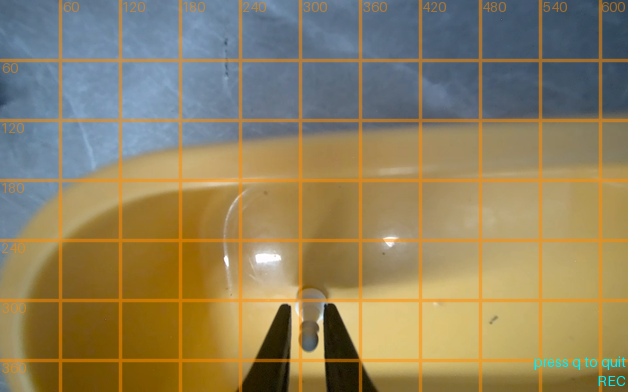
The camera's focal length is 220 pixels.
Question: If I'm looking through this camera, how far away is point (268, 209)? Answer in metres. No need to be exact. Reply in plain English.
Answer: Point (268, 209) lies at roughly 0.10 metres from the camera.

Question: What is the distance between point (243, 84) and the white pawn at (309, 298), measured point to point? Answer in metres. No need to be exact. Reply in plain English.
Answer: The distance from point (243, 84) to the white pawn at (309, 298) is 0.09 metres.

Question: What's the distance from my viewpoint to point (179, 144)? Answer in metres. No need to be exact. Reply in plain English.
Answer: The range from the camera to point (179, 144) is 0.10 metres.

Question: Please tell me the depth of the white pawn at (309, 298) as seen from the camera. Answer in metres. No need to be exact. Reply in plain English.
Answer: The white pawn at (309, 298) sits 0.10 metres from the camera.

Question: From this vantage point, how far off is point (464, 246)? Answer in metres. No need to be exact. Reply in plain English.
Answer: In this image, the depth of point (464, 246) is roughly 0.10 metres.

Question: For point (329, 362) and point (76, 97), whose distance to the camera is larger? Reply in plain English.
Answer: Of point (329, 362) and point (76, 97), the more remote from the camera is point (76, 97).

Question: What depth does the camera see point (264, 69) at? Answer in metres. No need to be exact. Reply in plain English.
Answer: The depth of point (264, 69) is 0.09 metres.

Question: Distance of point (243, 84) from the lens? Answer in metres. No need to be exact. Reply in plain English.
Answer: Seen from the camera, point (243, 84) lies at a depth of 0.09 metres.

